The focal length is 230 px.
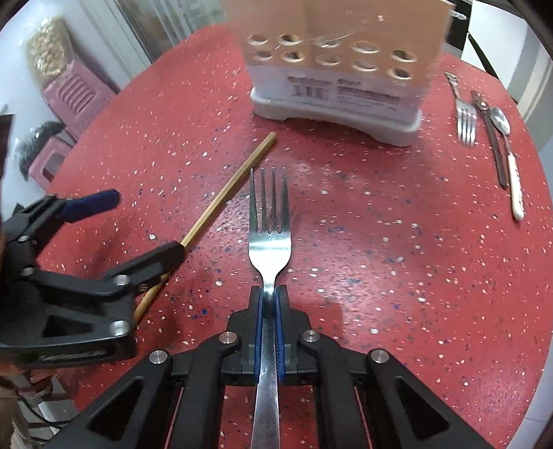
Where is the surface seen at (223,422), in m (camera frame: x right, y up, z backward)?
(-0.032, -0.125, -0.098)

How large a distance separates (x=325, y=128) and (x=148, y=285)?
17.5 cm

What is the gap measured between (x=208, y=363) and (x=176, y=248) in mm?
84

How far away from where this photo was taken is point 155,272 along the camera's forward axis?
10.9 centimetres

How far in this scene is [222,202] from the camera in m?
0.158

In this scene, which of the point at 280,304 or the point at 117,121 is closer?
the point at 280,304

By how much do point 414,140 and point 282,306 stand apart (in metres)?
0.170

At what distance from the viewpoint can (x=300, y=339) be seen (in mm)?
74

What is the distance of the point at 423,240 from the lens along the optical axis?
0.127 m

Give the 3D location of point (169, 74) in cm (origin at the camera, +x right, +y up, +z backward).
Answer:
(-18.1, 26.8, -29.6)

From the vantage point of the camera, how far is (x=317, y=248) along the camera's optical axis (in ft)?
0.448

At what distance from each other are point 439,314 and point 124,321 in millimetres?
174

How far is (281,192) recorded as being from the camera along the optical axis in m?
0.149

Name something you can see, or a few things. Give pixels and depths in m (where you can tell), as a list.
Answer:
- red speckled worktop [400, 261]: 0.124 m
- fork [270, 250]: 0.135 m
- white-handled utensil [516, 185]
- utensil caddy [346, 60]: 0.111 m
- spoon [501, 117]

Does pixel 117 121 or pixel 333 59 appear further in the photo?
pixel 117 121

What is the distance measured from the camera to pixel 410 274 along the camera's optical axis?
0.120 meters

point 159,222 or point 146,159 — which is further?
point 146,159

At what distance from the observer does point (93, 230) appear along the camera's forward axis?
0.585 feet
